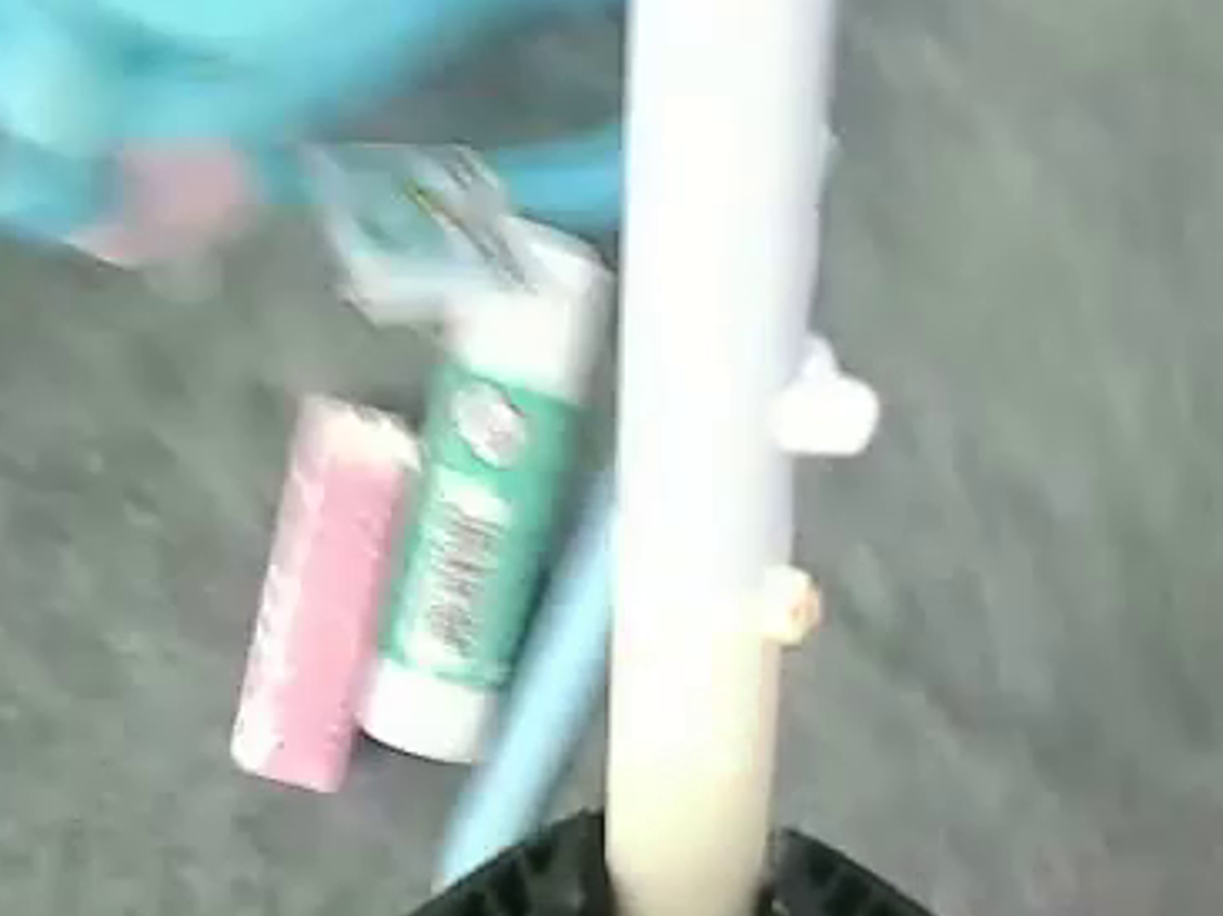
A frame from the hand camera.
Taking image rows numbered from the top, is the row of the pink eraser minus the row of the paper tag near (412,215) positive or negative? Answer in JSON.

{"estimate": "positive"}

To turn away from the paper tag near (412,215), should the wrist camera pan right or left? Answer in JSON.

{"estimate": "right"}

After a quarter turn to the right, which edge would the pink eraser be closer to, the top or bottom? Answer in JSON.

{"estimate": "top"}

